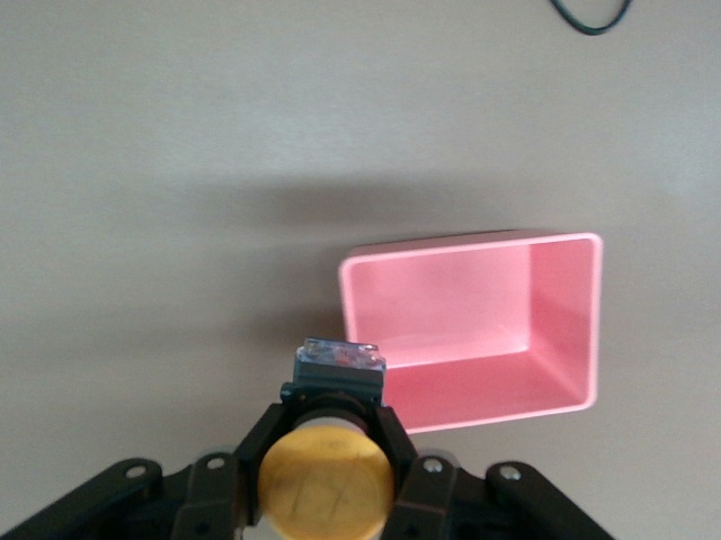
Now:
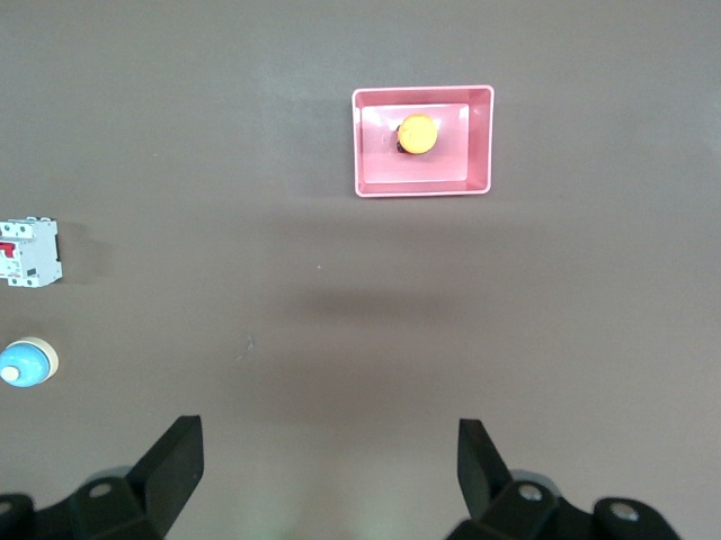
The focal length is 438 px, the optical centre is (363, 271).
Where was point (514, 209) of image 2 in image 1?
[600, 383]
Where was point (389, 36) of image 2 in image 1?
[393, 137]
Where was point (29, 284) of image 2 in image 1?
out of view
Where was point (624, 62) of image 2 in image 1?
out of view
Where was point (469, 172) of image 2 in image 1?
[533, 340]
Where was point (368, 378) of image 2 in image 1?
out of view
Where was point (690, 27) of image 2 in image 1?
out of view
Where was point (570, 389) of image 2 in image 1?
out of view
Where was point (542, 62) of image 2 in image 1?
[639, 163]
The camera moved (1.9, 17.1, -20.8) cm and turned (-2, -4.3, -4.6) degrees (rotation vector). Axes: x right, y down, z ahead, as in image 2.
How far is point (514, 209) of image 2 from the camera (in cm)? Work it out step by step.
Same point in image 1: (600, 383)
Lens distortion: small
Corrected for the turn = (600, 383) rotated by (2, 4.3, 4.6) degrees = (632, 392)
Disparity in y = 392 - 209 = 183 px
Pixels from centre = 392 - 271 = 121 px
Depth = (focal length × move down - pixels from centre × move ahead) / disparity = (438 × 17.1 - 121 × (-20.8)) / 183 = (7489.8 - (-2516.8)) / 183 = 10006.6 / 183 = 54.7 cm
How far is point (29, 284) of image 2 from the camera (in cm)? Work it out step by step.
Same point in image 1: out of view, so can't triangulate
Estimated depth ≈ 51.2 cm
